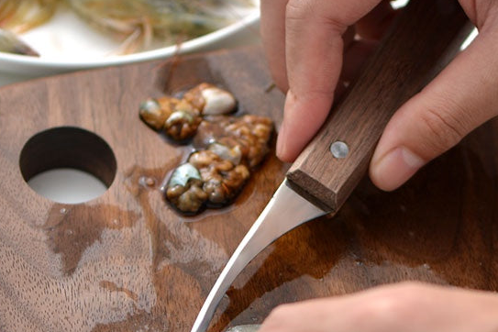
<question>Let's figure out how wide the cutting board hole is.</question>
<answer>32 millimeters</answer>
<question>how far away is the cutting board hole located at (68, 164) from the shrimp peeler knife located at (351, 130)</question>
<answer>99 millimeters</answer>
<question>Depth reading at the cutting board hole?</question>
<answer>463 millimeters</answer>
